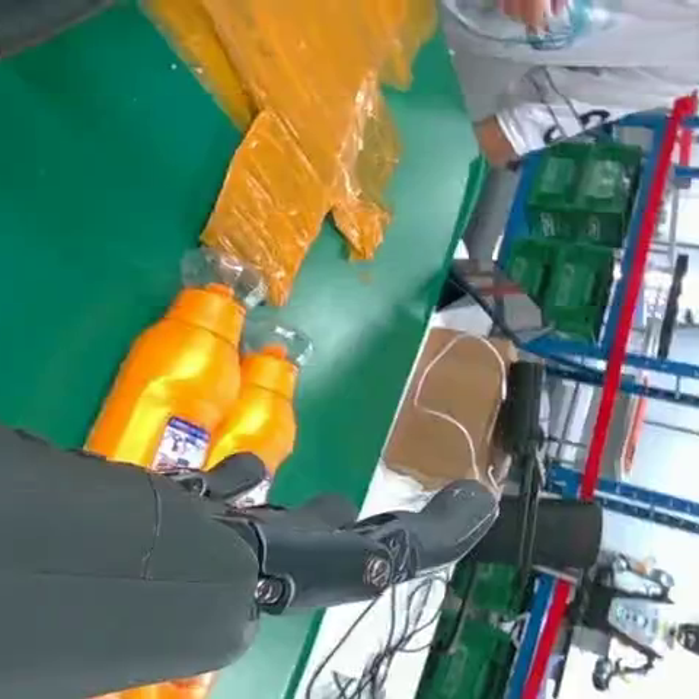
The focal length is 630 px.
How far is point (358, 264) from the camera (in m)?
0.69
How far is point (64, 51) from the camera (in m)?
0.35
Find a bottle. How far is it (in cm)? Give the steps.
Position in the image: (168, 401)
Opposite edges: (136, 341), (239, 392)
Apparent span = √((239 − 136)² + (392 − 341)²) = 115 px
True span ≈ 7.7 cm
Distance from the camera = focal length × true span / apparent span = 630 × 7.7 / 115 = 42.2 cm
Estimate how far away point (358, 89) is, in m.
0.61
